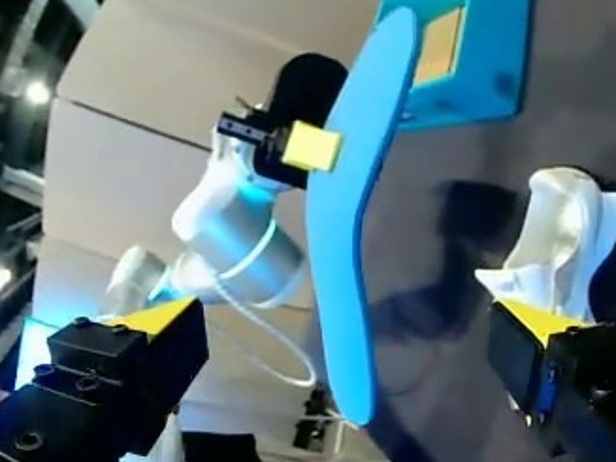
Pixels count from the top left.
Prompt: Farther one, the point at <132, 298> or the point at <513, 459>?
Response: The point at <132, 298>

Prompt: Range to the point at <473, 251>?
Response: ~591 mm

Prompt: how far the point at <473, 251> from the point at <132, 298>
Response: ~609 mm

